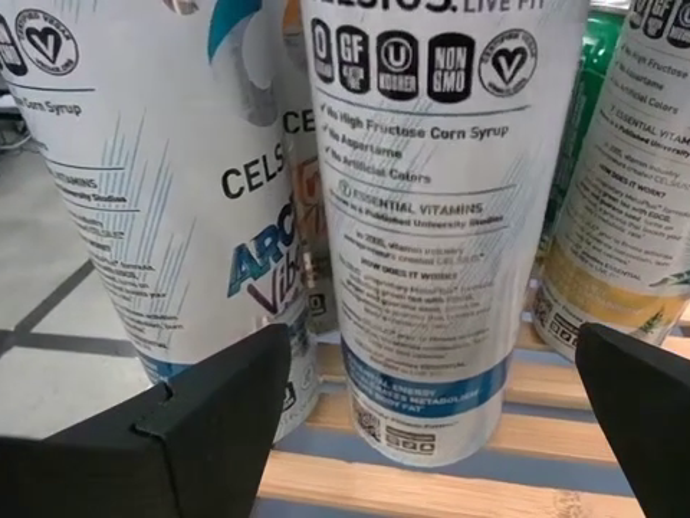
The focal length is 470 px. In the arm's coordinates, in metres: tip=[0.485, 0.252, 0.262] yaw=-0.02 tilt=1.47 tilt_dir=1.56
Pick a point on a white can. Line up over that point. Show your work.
White can: pixel (429, 216)
Going straight down, the gripper lands at: (433, 344)
Error right in the picture ~ -0.001 m
Error up in the picture ~ 0.004 m
Picture right, in the arm's axes = (cos(yaw), sin(yaw)) = (cos(-0.02), sin(-0.02)) = (1.000, -0.020)
Picture up, in the arm's axes = (-sin(yaw), cos(yaw)) = (0.020, 1.000)
Move = error right * picture right + error up * picture up = -0.001 * (1.000, -0.020) + 0.004 * (0.020, 1.000) = (-0.001, 0.004) m
Target = tip + move = (0.485, 0.252) + (-0.001, 0.004) = (0.484, 0.256) m
Length of the move = sqrt((-0.001)**2 + 0.004**2) = 0.004 m
Lined up before moving (within 0.02 m)? 0.004 < 0.02, so yes
